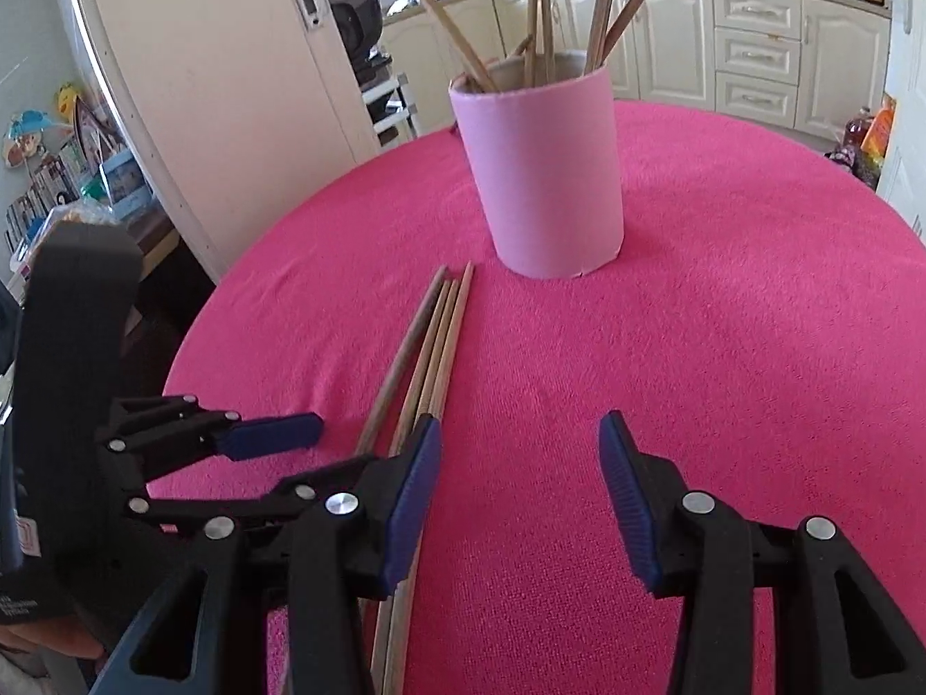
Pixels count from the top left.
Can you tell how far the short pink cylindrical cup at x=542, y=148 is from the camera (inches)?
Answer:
6.9 in.
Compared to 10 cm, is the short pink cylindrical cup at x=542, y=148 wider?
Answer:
No.
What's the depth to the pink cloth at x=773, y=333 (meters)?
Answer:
0.175 m.
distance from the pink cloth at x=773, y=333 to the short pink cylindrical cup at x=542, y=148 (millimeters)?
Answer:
I get 135 mm.
